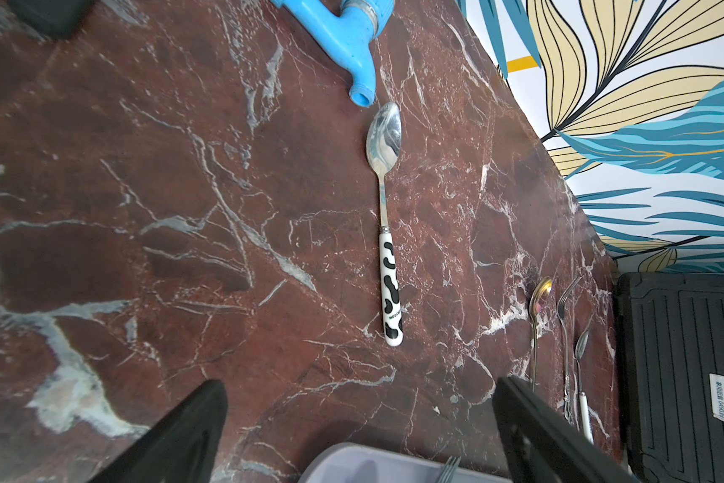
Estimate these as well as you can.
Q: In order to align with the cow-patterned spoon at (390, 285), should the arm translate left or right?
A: right
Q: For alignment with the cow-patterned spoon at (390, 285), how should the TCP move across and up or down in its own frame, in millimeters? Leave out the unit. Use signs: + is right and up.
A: 24, -49
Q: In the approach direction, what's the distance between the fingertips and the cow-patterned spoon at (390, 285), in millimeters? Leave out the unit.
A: 117
